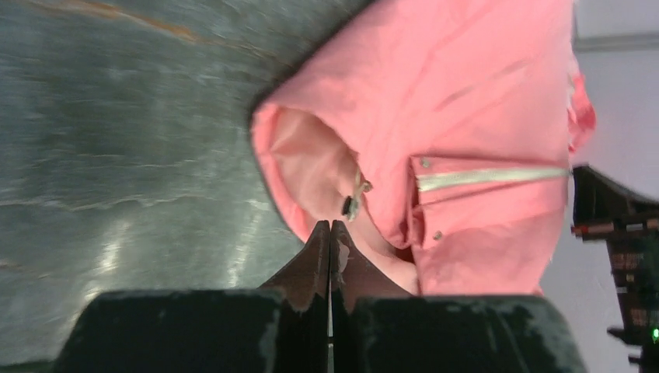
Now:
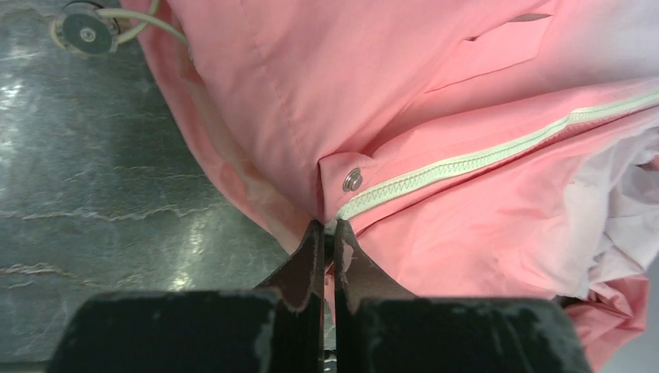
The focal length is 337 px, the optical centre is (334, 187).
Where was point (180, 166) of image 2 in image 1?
[149, 156]
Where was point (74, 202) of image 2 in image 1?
[36, 190]
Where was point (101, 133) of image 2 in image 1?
[69, 118]
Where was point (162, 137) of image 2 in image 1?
[132, 125]
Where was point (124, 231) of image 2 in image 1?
[89, 221]
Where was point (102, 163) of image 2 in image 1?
[68, 150]
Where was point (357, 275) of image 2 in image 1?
on the gripper
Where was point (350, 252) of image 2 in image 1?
on the gripper
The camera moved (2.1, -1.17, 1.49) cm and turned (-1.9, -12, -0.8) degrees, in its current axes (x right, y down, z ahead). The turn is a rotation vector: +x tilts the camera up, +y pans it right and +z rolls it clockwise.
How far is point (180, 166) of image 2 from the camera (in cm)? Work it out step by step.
Match in image 1: (149, 156)
Lens distortion: small
Without the rotation = (149, 156) rotated by (1.9, 12, 0.8) degrees = (232, 146)
Disparity in x = 232 − 180 = 52 px
Pixels from centre = 232 − 334 = -102 px
Depth = (focal length × move right − pixels from centre × move ahead) ÷ disparity = (337 × 2.1 − (-102) × 1.49) ÷ 52 = (707.7 − (-151.98)) ÷ 52 = 859.68 ÷ 52 = 16.5 cm
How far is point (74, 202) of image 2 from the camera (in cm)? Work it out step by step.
Match in image 1: (36, 190)
Lens distortion: small
Without the rotation = (36, 190) rotated by (1.9, 12, 0.8) degrees = (143, 176)
Disparity in x = 143 − 74 = 69 px
Pixels from centre = 143 − 334 = -191 px
Depth = (focal length × move right − pixels from centre × move ahead) ÷ disparity = (337 × 2.1 − (-191) × 1.49) ÷ 69 = (707.7 − (-284.59)) ÷ 69 = 992.29 ÷ 69 = 14.4 cm
